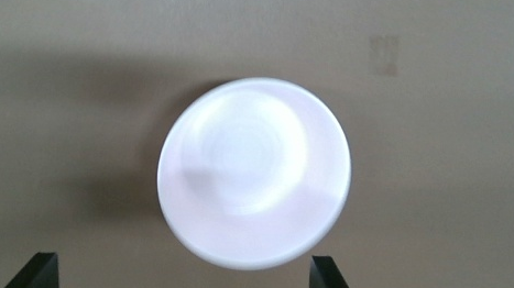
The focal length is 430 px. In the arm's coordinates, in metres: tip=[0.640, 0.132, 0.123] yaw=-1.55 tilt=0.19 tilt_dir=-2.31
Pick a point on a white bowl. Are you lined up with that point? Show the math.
White bowl: at (254, 166)
Where the gripper would land: (172, 165)
Error right in the image ≈ 0.055 m
Error up in the image ≈ -0.009 m
Image right, in the arm's axes = (cos(yaw), sin(yaw)) = (cos(-1.55), sin(-1.55)) = (0.021, -1.000)
Image up, in the arm's axes = (-sin(yaw), cos(yaw)) = (1.000, 0.021)
Move = error right · image right + error up · image up = 0.055 · (0.021, -1.000) + (-0.009) · (1.000, 0.021) = (-0.008, -0.055) m
Target = tip + move = (0.640, 0.132) + (-0.008, -0.055) = (0.632, 0.077) m
Distance to move = √((-0.008)² + (-0.055)²) = 0.056 m
Lined up (within 0.02 m)? 0.056 ≥ 0.02, so no
